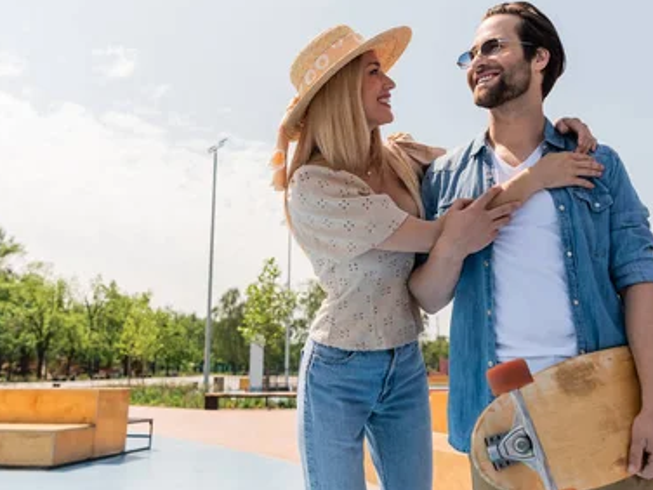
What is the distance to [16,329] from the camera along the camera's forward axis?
4313 centimetres

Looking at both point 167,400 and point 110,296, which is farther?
point 110,296

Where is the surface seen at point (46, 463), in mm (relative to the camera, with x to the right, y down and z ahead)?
(-3295, 2567, 8006)

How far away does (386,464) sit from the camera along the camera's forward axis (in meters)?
2.01

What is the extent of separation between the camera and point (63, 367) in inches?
2133

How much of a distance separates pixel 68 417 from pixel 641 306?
869 cm

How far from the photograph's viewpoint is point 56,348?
4736cm

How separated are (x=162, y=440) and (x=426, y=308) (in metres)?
9.99

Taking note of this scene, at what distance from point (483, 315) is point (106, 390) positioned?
26.7 ft

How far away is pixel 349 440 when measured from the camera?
1905 mm

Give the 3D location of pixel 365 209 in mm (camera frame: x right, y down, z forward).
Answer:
(112, -101, 1806)

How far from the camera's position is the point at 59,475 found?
7.61 metres

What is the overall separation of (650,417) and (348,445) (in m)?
0.83

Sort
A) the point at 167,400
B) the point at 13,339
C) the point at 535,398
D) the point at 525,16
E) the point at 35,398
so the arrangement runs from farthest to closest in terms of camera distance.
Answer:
the point at 13,339
the point at 167,400
the point at 35,398
the point at 525,16
the point at 535,398

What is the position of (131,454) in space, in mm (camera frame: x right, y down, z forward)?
(-2681, 2886, 9270)

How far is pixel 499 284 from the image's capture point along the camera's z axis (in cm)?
177

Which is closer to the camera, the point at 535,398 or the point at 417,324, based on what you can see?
the point at 535,398

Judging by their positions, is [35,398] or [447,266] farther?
[35,398]

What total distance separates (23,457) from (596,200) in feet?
26.8

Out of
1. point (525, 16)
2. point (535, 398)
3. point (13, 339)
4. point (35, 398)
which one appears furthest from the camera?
point (13, 339)

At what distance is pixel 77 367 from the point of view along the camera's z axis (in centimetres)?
5510

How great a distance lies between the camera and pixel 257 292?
2648 cm

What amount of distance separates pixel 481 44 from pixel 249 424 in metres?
12.8
